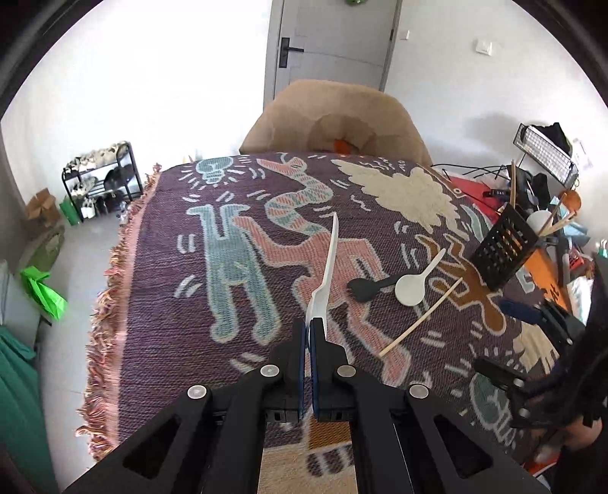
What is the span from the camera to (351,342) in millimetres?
220

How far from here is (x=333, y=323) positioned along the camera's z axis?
9.12 inches

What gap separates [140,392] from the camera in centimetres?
15.5

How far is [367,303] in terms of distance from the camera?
25.3 centimetres

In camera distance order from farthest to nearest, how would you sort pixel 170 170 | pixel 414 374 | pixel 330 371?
pixel 170 170 → pixel 414 374 → pixel 330 371

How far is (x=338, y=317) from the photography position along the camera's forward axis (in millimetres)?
237

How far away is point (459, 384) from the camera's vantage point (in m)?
0.19

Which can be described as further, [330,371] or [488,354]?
[488,354]

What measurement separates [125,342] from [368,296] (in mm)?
275

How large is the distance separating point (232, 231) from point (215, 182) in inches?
5.73

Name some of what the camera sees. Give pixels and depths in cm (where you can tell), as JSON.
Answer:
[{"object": "patterned tablecloth", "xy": [171, 323], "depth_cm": 20.7}, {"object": "black spoon", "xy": [367, 289], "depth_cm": 26.1}, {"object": "wooden chopstick", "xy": [422, 317], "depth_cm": 24.3}, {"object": "tan chair", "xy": [331, 118], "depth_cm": 60.2}, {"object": "black mesh utensil holder", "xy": [505, 247]}, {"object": "white plastic spoon", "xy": [327, 266]}]

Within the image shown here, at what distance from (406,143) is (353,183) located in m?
0.35

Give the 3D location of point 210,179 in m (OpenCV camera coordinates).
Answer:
(-0.176, -0.156, 0.385)

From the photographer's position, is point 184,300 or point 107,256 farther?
point 107,256

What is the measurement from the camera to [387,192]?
41.9cm

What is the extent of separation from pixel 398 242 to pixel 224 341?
267mm

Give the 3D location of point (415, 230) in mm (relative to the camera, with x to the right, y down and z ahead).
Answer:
(181, -56, 353)

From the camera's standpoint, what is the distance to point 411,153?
0.60 meters
